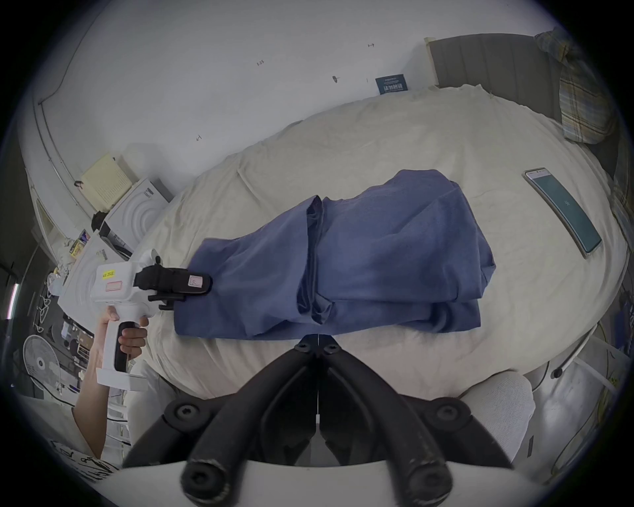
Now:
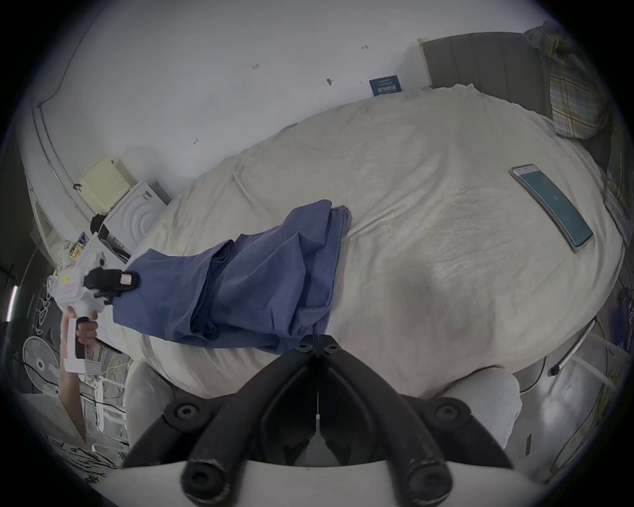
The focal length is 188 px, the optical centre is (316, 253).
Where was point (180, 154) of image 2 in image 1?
[182, 151]
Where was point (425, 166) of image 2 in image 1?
[440, 167]
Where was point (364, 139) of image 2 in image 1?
[374, 137]
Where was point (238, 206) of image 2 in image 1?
[244, 204]
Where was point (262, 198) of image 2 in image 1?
[269, 195]
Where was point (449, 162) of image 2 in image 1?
[464, 163]
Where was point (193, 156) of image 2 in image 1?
[195, 153]
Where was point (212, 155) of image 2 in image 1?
[215, 152]
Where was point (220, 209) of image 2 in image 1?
[225, 206]
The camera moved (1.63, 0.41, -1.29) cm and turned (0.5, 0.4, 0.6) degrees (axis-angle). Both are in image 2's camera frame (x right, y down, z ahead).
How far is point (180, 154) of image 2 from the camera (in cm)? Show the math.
Same point in image 1: (182, 151)
Lens distortion: too large to triangulate
Depth ≈ 106.6 cm
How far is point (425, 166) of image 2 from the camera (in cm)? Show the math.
Same point in image 1: (440, 167)
Lens distortion: too large to triangulate
Depth ≈ 23.9 cm
